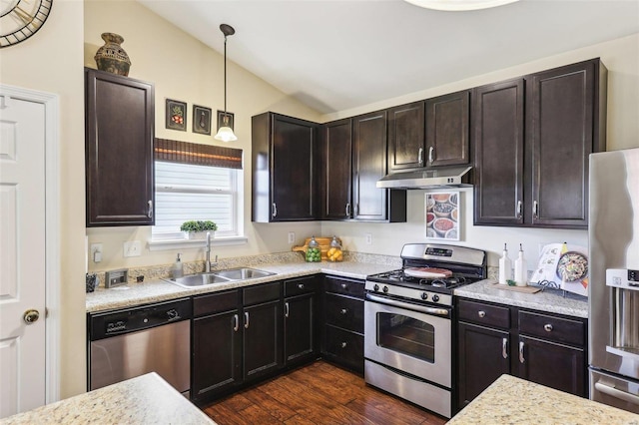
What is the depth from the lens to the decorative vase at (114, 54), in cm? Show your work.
Opposite edges: (112, 32), (112, 73)
Physical span across the view ≈ 28.2 cm
Span in the image = 73 - 32 = 41 px
Focal length ≈ 360 px
Depth = focal length × physical span / span in the image = 360 × 28.2 / 41 = 247.6 cm
